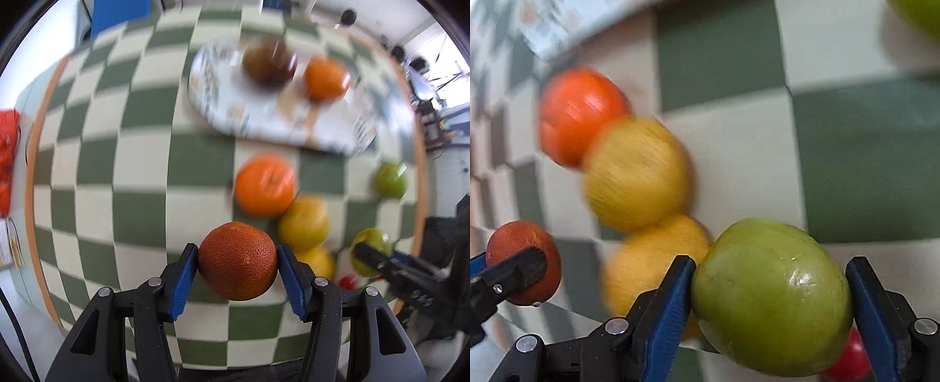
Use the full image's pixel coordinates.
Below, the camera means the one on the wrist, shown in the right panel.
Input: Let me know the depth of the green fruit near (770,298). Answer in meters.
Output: Approx. 0.089 meters.
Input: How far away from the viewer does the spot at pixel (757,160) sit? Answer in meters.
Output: Approx. 0.163 meters.
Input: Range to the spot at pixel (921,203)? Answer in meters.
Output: Approx. 0.121 meters.
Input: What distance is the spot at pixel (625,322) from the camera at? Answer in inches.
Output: Approx. 3.2 inches.
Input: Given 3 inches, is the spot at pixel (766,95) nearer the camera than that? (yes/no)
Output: No.
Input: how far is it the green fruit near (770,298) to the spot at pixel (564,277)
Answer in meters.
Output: Approx. 0.258 meters.
